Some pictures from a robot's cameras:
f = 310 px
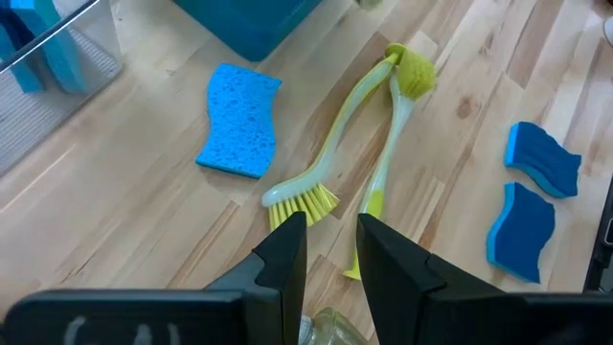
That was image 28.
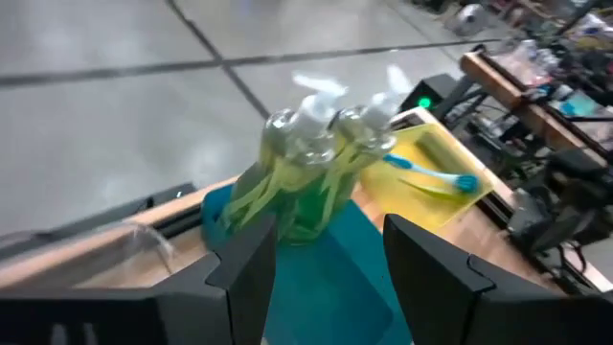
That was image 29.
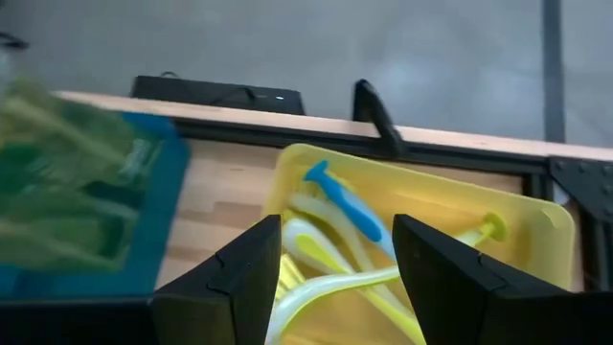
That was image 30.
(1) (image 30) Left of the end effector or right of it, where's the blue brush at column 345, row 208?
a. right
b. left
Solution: a
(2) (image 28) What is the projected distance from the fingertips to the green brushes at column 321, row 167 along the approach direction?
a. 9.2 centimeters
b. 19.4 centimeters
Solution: b
